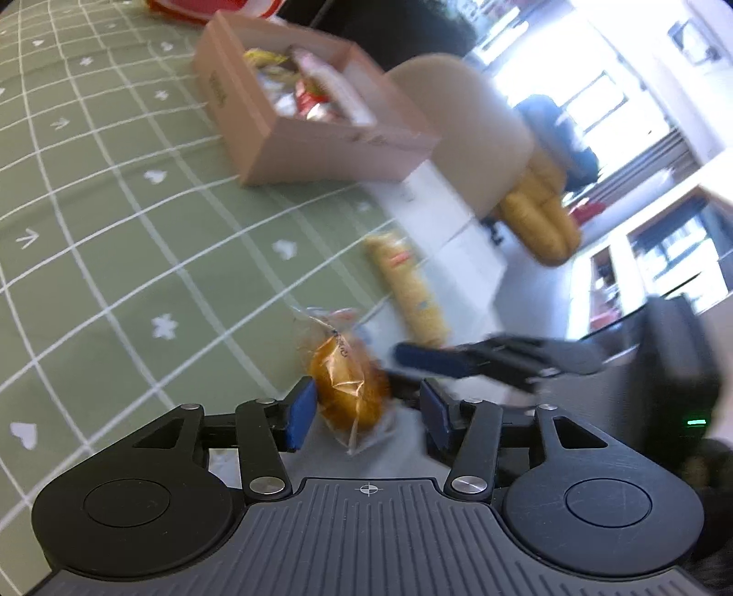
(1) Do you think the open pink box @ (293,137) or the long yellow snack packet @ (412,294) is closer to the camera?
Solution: The open pink box
